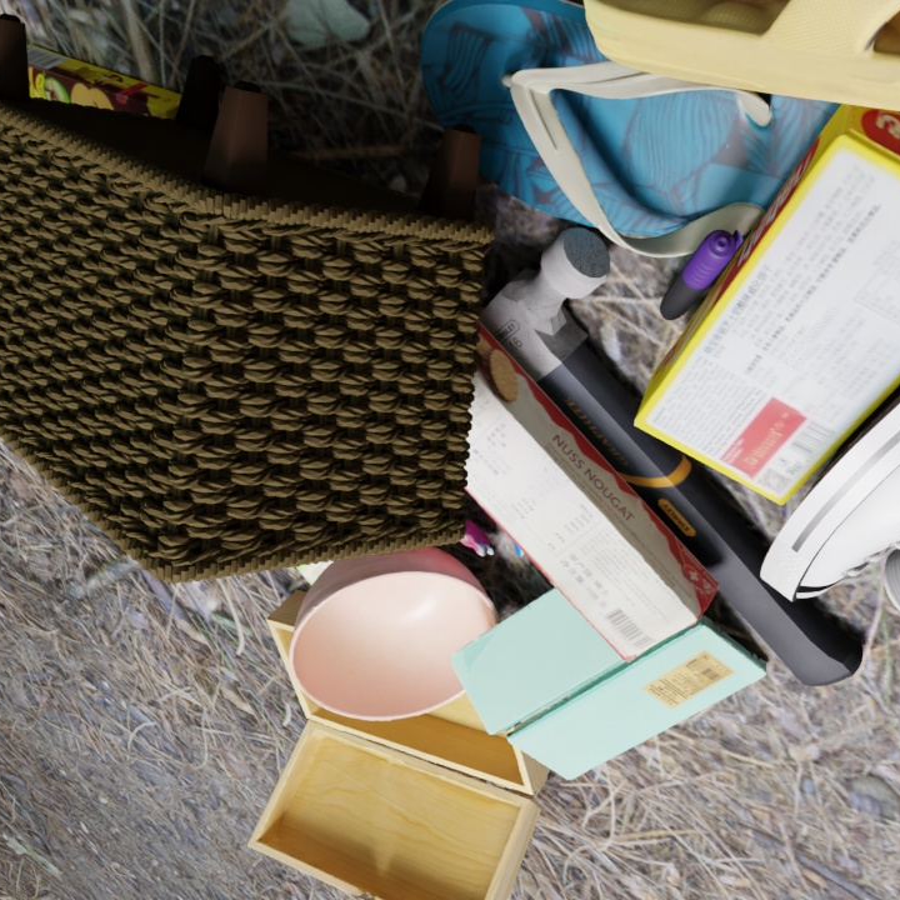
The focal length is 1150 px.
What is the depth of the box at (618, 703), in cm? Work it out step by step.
Edges: (495, 733), (706, 622)
Physical size ≈ 16.2 cm
Apparent size = √((706 - 495)² + (733 - 622)²) = 238 px
Depth = focal length · physical size / apparent size = 1150 · 16.2 / 238 = 78.3 cm
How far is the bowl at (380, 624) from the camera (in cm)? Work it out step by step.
Edges: (295, 623), (495, 623)
Physical size ≈ 14.8 cm
Apparent size = 495 - 295 = 200 px
Depth = focal length · physical size / apparent size = 1150 · 14.8 / 200 = 85.1 cm
